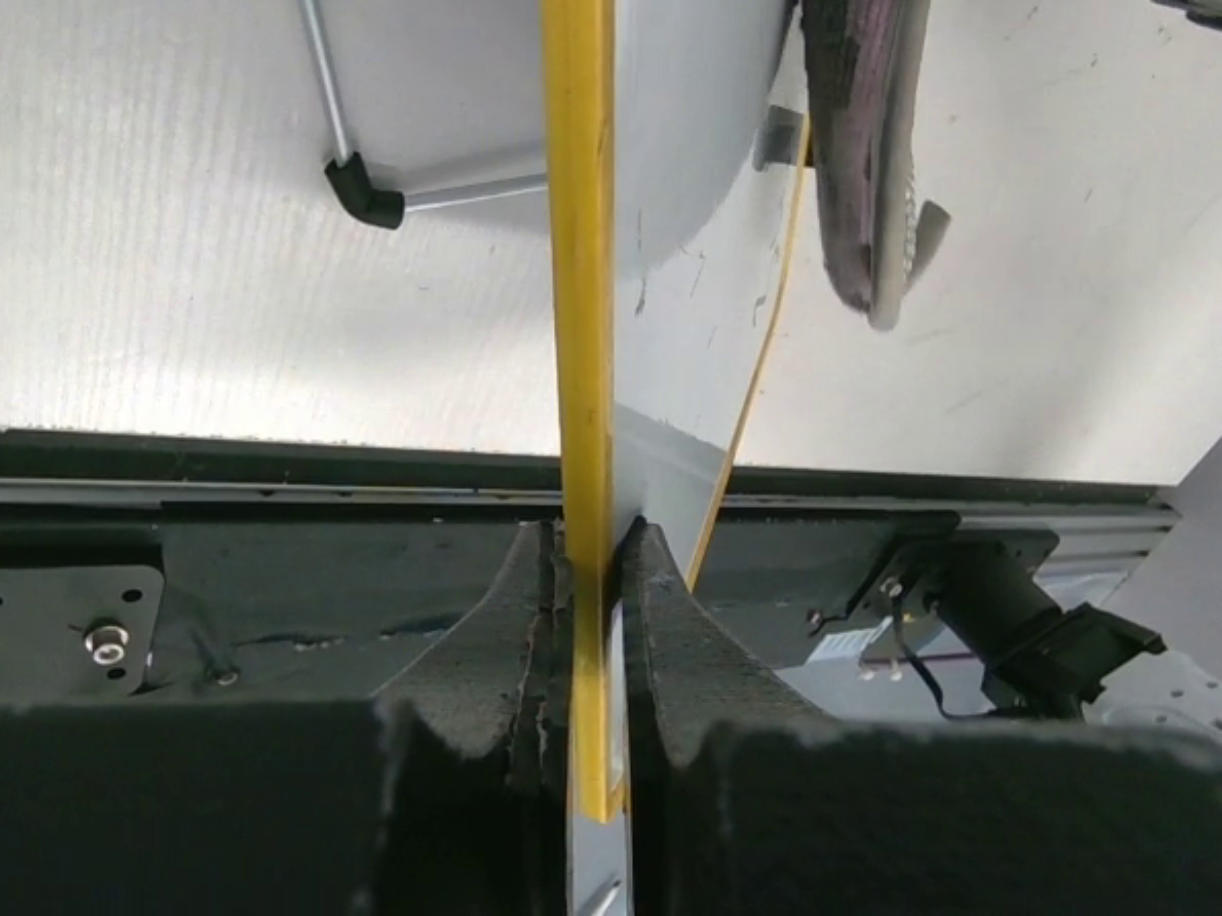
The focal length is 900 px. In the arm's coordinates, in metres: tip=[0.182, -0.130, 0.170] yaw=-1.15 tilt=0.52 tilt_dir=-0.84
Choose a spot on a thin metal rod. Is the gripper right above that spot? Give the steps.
Thin metal rod: at (329, 99)
Where the gripper would land: (355, 184)
Error right in the image ≈ -0.001 m
Error up in the image ≈ 0.024 m
Image right, in the arm's axes = (cos(yaw), sin(yaw)) = (cos(-1.15), sin(-1.15)) = (0.408, -0.913)
Image up, in the arm's axes = (-sin(yaw), cos(yaw)) = (0.913, 0.408)
Move = error right * image right + error up * image up = -0.001 * (0.408, -0.913) + 0.024 * (0.913, 0.408) = (0.022, 0.011) m
Goal = tip + move = (0.182, -0.130) + (0.022, 0.011) = (0.204, -0.119) m
Distance to move = sqrt(0.022^2 + 0.011^2) = 0.025 m
Lined up (within 0.02 m)? 0.025 >= 0.02, so no
